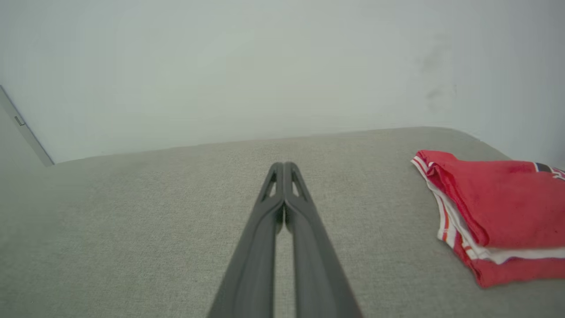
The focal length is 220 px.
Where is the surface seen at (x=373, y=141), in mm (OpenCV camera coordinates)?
(185, -29, 428)

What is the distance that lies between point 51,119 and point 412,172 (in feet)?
3.757

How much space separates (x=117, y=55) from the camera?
62.6 centimetres

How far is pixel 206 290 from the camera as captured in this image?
0.669 feet

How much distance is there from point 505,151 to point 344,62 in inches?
23.34

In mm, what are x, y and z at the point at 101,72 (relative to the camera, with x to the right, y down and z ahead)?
(-560, -261, 655)

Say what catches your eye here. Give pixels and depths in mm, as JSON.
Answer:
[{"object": "folded shirt", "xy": [507, 207], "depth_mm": 206}]

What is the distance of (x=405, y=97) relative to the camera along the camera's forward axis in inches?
23.82

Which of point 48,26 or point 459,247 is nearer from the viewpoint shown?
point 459,247

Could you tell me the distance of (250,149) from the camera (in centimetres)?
45.9

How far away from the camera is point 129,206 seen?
1.061 ft

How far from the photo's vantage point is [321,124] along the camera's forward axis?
0.667 m

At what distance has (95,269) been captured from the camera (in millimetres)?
237

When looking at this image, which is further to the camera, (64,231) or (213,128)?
(213,128)

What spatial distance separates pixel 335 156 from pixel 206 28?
48.8 cm

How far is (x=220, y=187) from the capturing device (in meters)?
0.337

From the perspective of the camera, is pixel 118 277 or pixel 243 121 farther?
pixel 243 121

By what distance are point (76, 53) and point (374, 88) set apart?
903 millimetres
